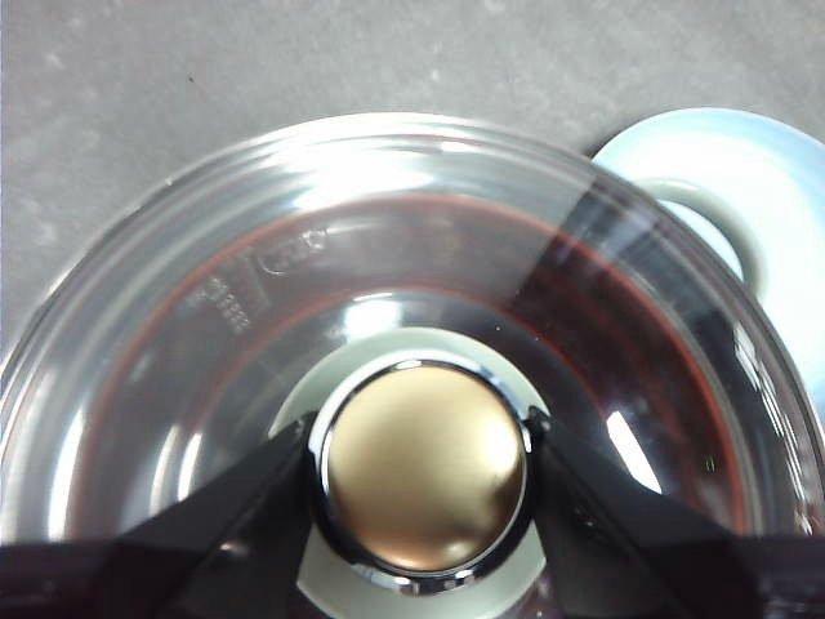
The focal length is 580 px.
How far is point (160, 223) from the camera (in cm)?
16.1
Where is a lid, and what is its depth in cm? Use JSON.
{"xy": [288, 263], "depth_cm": 17.3}
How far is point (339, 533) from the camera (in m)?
0.101
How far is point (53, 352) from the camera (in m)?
0.149
